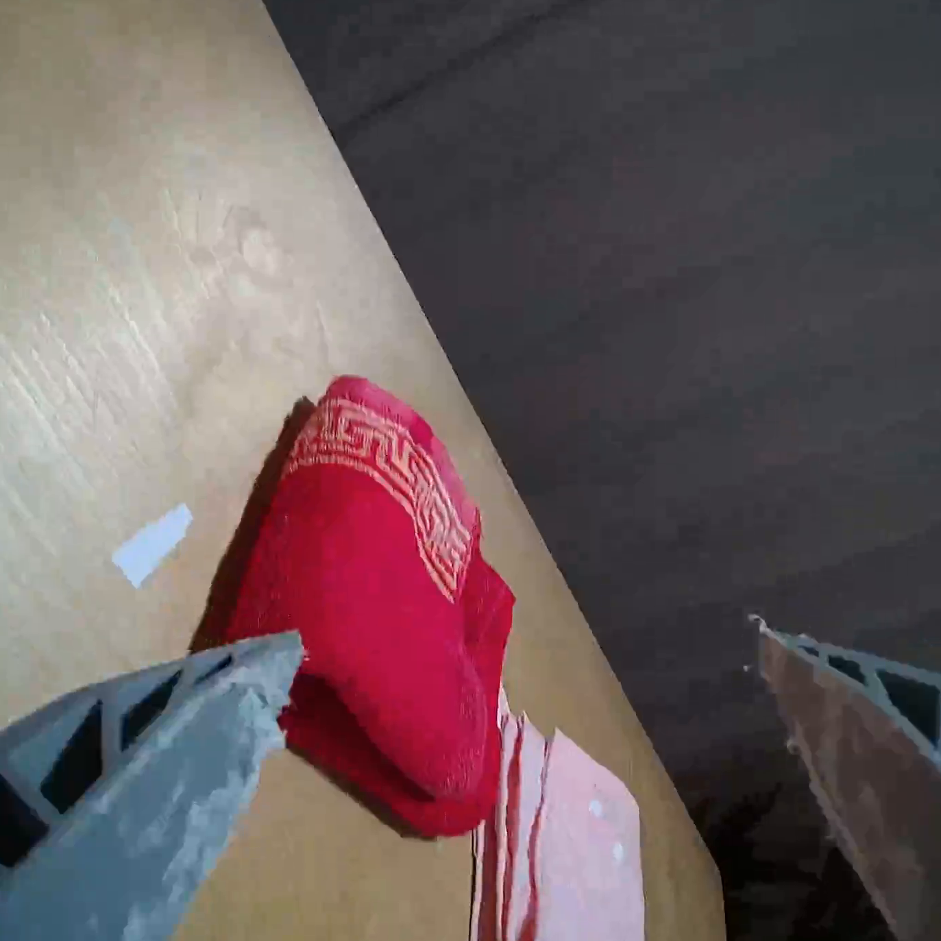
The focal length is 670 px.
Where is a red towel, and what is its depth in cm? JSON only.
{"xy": [370, 565], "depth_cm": 27.0}
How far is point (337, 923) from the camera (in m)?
0.255
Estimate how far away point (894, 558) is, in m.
1.197
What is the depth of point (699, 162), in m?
0.983
